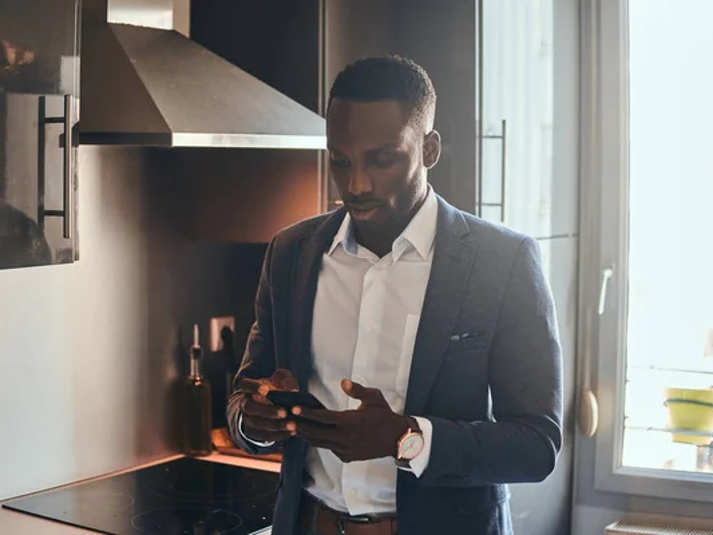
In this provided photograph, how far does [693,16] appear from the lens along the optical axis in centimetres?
287

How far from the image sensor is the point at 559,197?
2.89 metres

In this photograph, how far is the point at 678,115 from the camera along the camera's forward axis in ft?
9.55

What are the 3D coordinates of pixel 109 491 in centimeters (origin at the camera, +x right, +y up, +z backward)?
(-52, -47, -247)

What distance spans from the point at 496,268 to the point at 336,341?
275mm

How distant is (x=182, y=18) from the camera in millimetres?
2812

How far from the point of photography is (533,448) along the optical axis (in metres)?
1.67

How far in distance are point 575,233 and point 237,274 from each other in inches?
33.8

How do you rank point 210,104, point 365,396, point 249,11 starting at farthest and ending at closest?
point 249,11, point 210,104, point 365,396

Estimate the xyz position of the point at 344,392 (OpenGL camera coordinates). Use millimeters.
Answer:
(-18, -182, -1703)

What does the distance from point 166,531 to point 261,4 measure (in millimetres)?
1232

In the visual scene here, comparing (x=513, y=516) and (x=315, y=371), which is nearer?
(x=315, y=371)

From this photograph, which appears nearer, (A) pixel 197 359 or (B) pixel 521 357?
(B) pixel 521 357

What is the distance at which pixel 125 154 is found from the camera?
266 centimetres

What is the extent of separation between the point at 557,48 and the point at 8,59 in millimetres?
1486

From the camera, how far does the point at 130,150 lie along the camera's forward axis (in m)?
2.67

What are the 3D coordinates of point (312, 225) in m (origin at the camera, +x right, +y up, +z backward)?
(-0.07, 0.07, -1.93)

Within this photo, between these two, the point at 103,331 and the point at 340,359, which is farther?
the point at 103,331

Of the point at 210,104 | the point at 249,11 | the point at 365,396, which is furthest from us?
the point at 249,11

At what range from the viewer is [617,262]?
293cm

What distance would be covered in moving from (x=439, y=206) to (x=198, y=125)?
570 mm

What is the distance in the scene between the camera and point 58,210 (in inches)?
74.6

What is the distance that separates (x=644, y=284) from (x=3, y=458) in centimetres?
159
